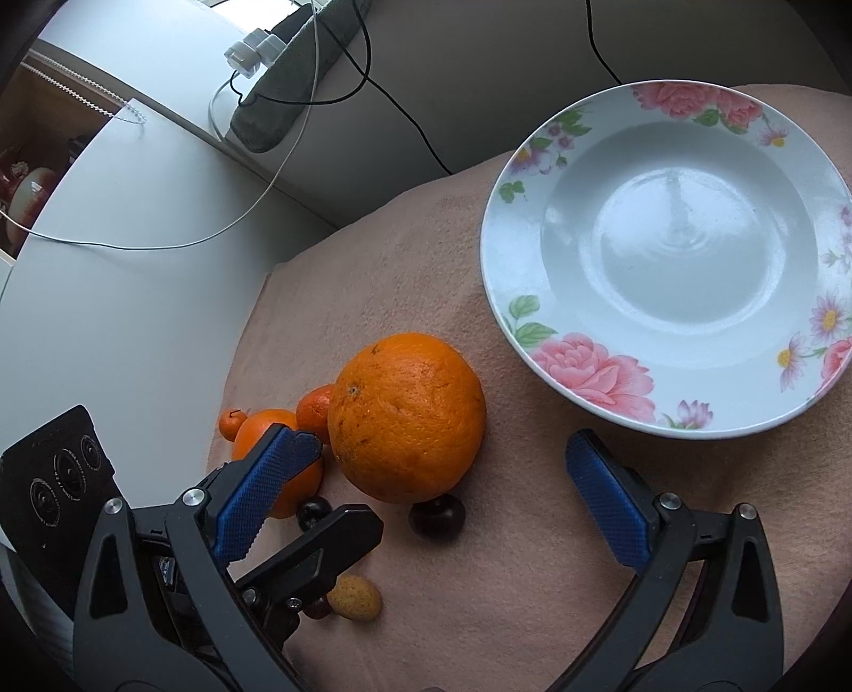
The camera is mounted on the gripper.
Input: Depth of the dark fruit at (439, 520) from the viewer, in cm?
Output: 12.1 cm.
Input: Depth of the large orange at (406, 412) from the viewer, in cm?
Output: 10.9 cm.
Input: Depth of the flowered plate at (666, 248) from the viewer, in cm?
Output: 11.0 cm.
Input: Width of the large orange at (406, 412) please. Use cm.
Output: 6.2 cm.
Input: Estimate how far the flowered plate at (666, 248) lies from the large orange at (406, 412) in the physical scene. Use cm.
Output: 12.7 cm.
